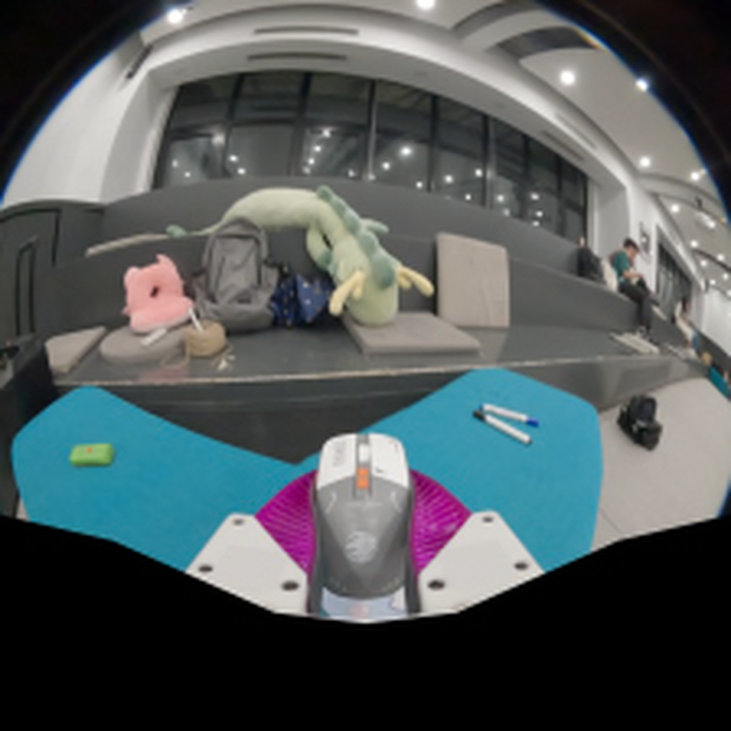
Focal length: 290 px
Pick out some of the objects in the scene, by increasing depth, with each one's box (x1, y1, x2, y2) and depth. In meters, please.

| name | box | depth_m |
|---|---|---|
| gray seat cushion | [101, 326, 183, 366] | 0.695 |
| pink plush pillow | [124, 255, 193, 333] | 0.916 |
| gray backpack | [193, 219, 277, 333] | 0.949 |
| green dragon plush toy | [199, 186, 434, 326] | 0.954 |
| gray seat cushion | [343, 313, 480, 356] | 1.011 |
| dark blue bag | [297, 274, 333, 323] | 1.030 |
| dark blue bag | [271, 277, 303, 326] | 1.059 |
| gray seat cushion | [437, 232, 509, 330] | 1.325 |
| black backpack | [578, 248, 607, 284] | 2.197 |

